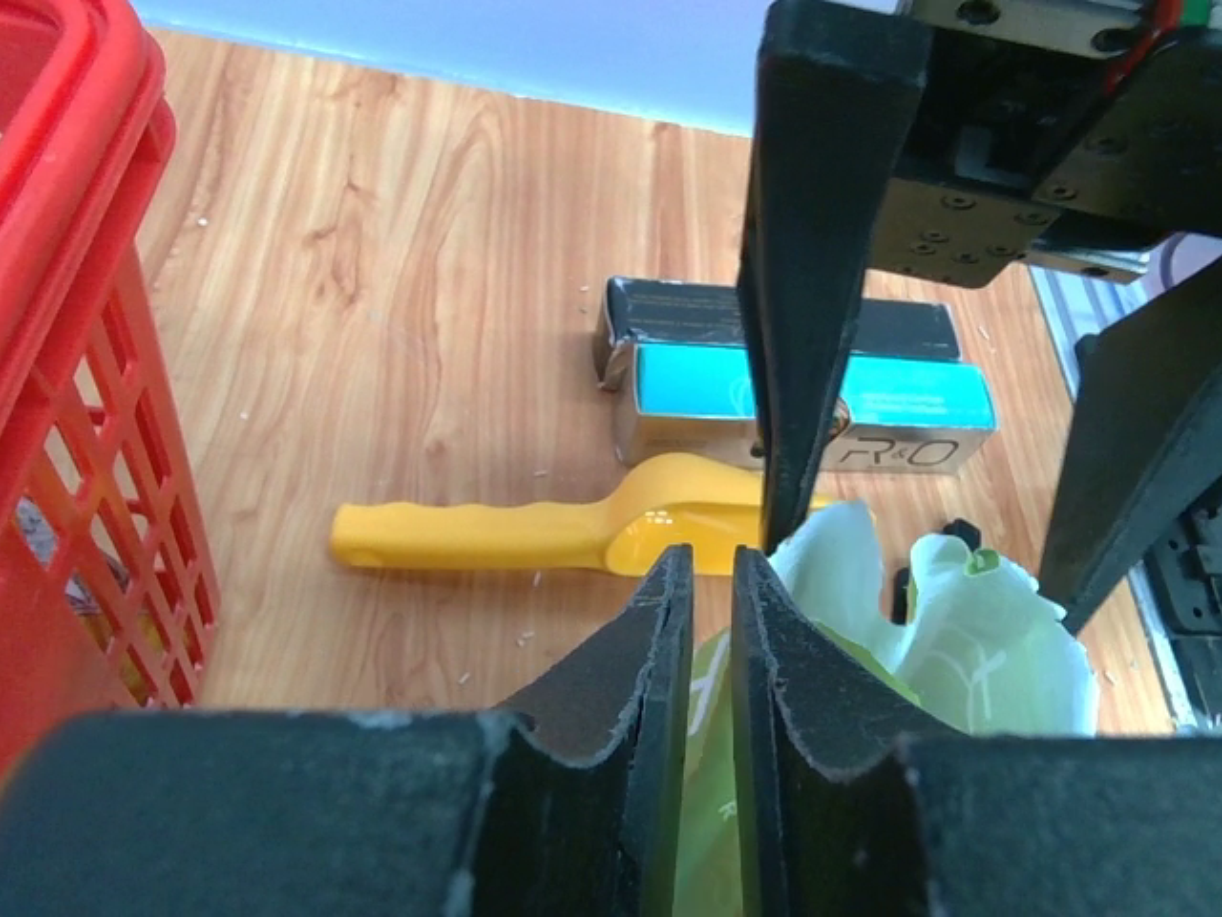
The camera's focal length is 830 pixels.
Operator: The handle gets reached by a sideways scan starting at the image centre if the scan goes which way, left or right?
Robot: Left
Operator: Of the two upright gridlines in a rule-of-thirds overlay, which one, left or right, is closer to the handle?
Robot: Left
